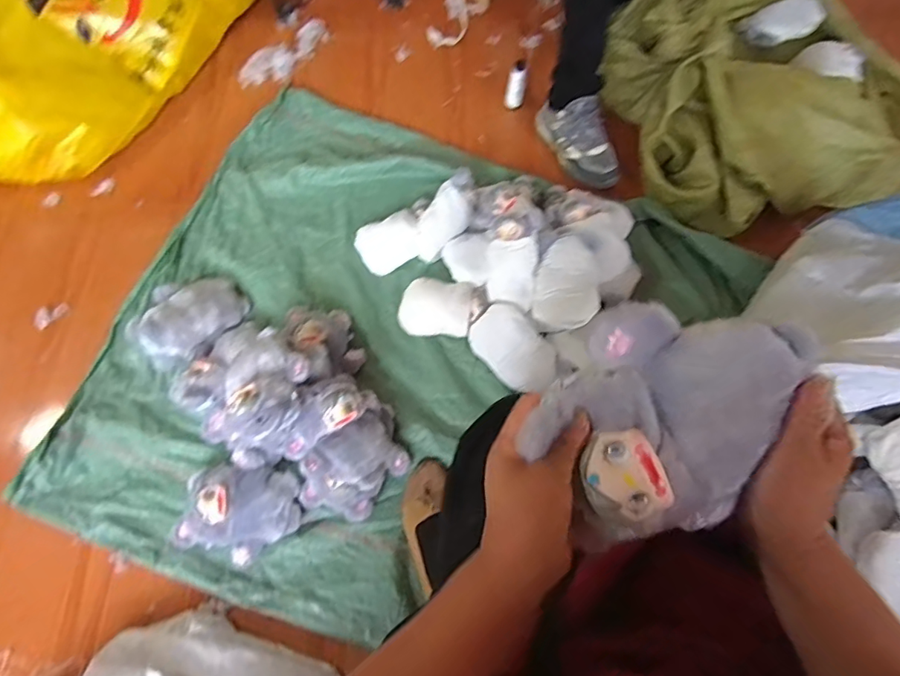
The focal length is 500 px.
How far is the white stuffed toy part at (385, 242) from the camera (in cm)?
103.2
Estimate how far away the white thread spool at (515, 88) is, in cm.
116.1
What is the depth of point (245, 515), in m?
0.798
